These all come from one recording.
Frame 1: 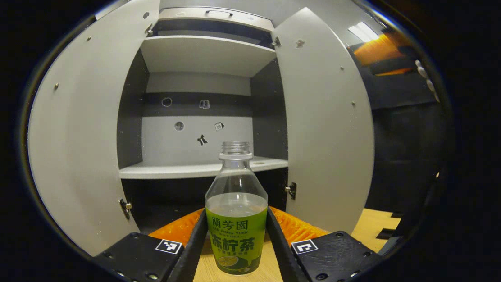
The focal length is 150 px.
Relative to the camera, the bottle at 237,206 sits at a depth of 10.1 cm.
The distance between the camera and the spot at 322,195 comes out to 29.6 cm.
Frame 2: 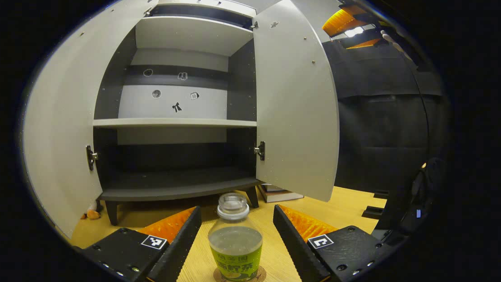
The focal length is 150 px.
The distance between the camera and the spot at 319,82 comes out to 25.4 cm.
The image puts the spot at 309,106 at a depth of 28.4 cm.
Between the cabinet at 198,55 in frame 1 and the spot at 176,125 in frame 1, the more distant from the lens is the spot at 176,125 in frame 1.
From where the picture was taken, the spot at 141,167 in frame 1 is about 31.4 cm away.
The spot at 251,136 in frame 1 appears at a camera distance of 65.6 cm.
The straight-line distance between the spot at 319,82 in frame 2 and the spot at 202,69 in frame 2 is 54.2 cm.
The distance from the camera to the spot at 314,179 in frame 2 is 28.0 cm.
